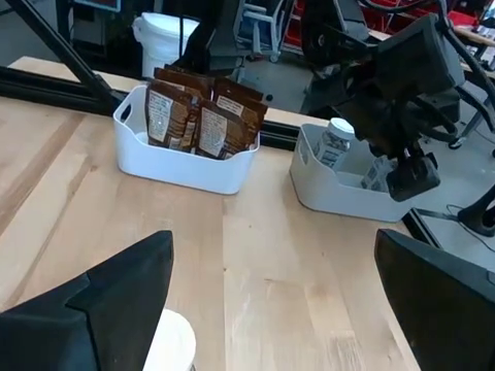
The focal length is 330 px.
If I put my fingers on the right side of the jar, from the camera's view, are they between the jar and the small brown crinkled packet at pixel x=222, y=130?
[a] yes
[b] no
[b]

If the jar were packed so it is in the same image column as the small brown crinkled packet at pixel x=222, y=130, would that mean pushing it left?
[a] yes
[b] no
[a]

